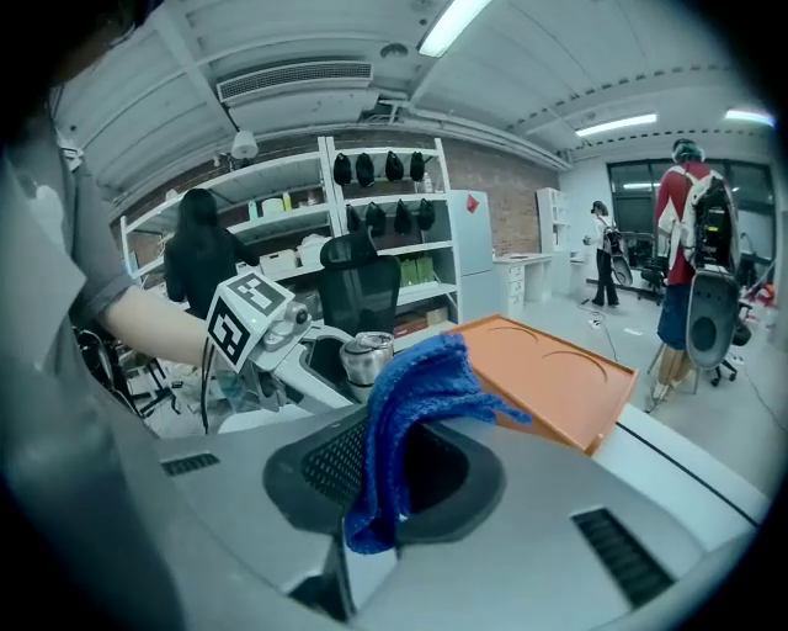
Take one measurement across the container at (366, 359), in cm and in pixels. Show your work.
True span ≈ 5.8 cm
Edge pixels: (348, 381), (379, 331)
Span in pixels = sqrt((379 - 348)^2 + (381 - 331)^2) = 59 px
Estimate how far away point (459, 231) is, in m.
1.629
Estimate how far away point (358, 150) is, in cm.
117.1
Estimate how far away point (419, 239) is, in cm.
209.3
